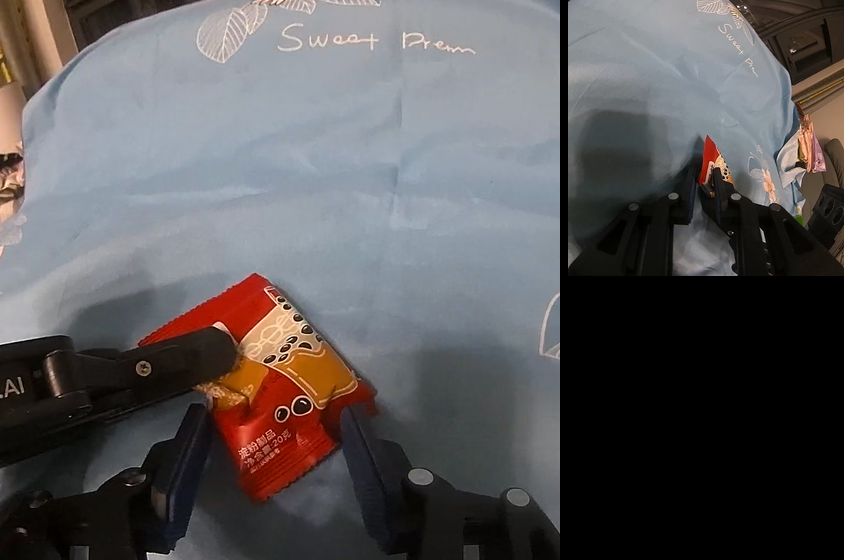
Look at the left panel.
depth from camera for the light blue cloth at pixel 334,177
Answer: About 237 millimetres.
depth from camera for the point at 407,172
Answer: About 230 millimetres.
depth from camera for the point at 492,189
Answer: About 201 millimetres.
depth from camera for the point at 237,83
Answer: About 280 millimetres.
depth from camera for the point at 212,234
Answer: About 211 millimetres.
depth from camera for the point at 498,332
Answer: About 127 millimetres.
